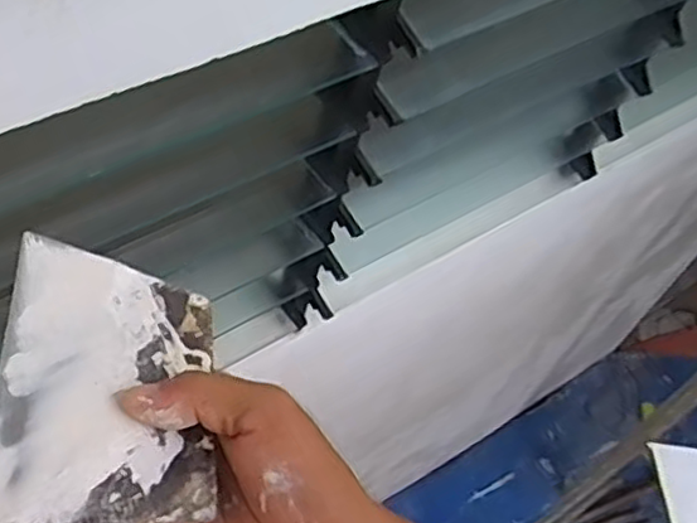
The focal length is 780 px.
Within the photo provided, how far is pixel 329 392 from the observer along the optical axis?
8.229 feet

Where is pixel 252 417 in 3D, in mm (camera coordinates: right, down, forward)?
(-38, 62, 305)

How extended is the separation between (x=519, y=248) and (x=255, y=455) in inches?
77.45

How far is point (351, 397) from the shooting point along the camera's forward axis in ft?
8.319

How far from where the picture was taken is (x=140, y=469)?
298mm

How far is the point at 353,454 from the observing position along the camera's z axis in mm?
2725

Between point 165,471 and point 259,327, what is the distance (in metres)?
0.875

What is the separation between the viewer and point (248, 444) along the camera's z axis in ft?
1.007

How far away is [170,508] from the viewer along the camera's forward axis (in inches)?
11.55

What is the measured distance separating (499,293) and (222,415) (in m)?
2.078

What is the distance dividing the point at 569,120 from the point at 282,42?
0.932m

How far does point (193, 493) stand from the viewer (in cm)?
30.4

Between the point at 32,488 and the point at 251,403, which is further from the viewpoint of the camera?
the point at 251,403

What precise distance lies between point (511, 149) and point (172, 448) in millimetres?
1401

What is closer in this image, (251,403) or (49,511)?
(49,511)

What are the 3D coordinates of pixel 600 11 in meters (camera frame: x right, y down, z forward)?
(0.360, -0.369, 1.281)

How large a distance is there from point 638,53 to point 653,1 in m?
0.092

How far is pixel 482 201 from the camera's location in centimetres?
181.4

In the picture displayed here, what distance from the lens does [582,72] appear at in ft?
4.558

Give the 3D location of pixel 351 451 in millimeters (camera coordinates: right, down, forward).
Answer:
(-4, 651, 2707)
